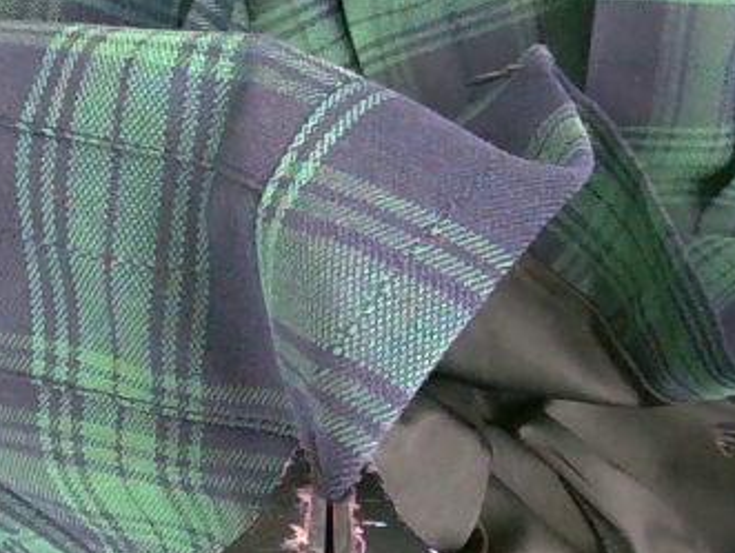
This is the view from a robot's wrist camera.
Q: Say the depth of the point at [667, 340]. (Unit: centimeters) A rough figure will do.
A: approx. 28 centimeters
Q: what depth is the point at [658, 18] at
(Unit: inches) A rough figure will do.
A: approx. 13 inches
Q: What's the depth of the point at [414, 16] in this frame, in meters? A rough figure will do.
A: approx. 0.32 meters
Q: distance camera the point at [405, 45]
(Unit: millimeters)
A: approx. 326 millimeters
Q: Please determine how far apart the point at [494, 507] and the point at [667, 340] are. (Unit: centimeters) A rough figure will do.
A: approx. 8 centimeters
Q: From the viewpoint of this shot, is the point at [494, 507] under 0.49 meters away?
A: yep
